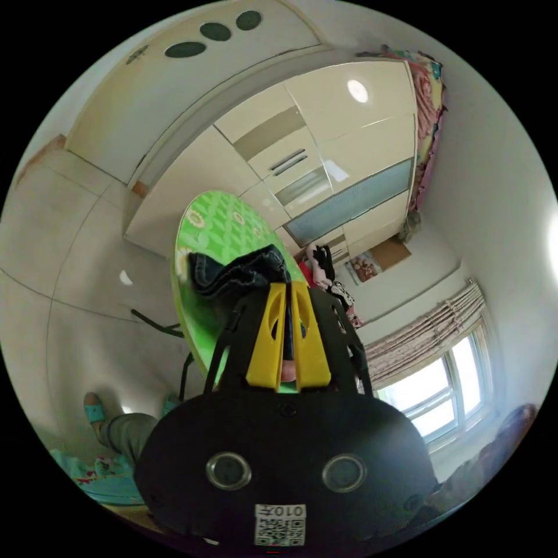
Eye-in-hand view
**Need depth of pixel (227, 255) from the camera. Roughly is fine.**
0.40 metres

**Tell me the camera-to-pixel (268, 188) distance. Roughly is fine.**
0.95 metres

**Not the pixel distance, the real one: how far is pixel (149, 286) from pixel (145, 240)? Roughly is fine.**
0.32 metres

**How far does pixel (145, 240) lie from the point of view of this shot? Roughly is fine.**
0.88 metres

